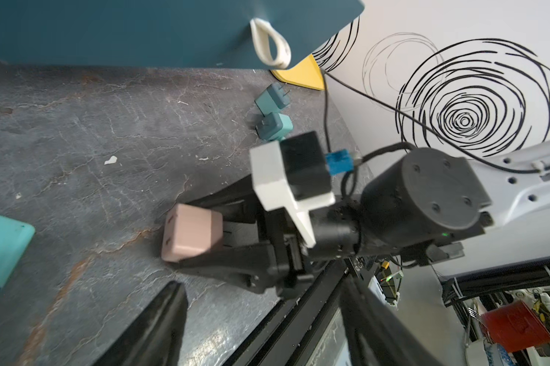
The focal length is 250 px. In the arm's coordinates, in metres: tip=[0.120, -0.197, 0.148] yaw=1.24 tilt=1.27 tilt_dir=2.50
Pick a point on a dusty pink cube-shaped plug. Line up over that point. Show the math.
Dusty pink cube-shaped plug: pixel (193, 224)
Going straight down, the gripper lands at: (123, 322)
Offset right in the picture: about 0.023 m
Offset up in the picture: about 0.064 m
Picture right, in the arm's axes = (cos(yaw), sin(yaw)) = (cos(1.24), sin(1.24)) = (0.325, 0.946)
Picture up, in the arm's axes = (-sin(yaw), cos(yaw)) = (-0.946, 0.325)
Move = offset right * picture right + offset up * picture up = 0.023 * (0.325, 0.946) + 0.064 * (-0.946, 0.325) = (-0.053, 0.043) m
Goal = tip + move = (0.120, -0.197) + (-0.053, 0.043) = (0.067, -0.154) m
Length of the move = sqrt((-0.053)^2 + 0.043^2) = 0.068 m
Lined up before the move (within 0.02 m)? 0.068 >= 0.02, so no
